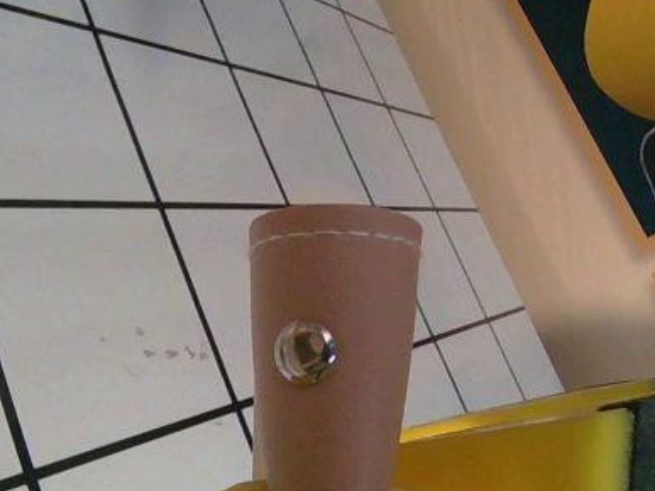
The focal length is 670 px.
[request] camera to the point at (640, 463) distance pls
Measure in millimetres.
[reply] 82 millimetres, roughly.
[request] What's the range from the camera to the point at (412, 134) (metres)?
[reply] I'd estimate 0.598 metres.
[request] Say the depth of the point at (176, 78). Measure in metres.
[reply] 0.369 metres or so.
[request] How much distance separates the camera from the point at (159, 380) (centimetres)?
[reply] I'd say 26.6 centimetres.
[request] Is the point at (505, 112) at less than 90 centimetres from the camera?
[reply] Yes.
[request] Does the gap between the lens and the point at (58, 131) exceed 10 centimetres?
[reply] Yes.
